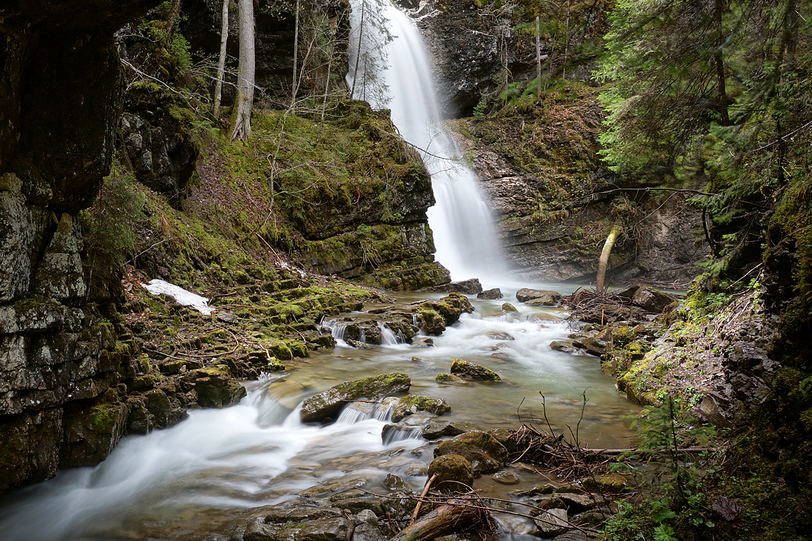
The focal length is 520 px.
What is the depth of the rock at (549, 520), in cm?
441.8
